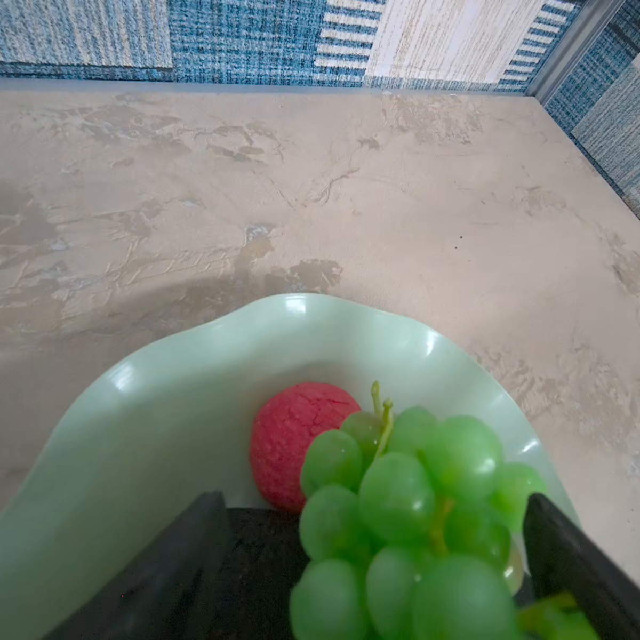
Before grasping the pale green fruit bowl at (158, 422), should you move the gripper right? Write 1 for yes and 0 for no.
0

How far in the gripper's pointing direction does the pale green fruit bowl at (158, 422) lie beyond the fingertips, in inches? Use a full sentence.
The forward distance from the fingertips along the tool axis to the pale green fruit bowl at (158, 422) is 1.9 inches.

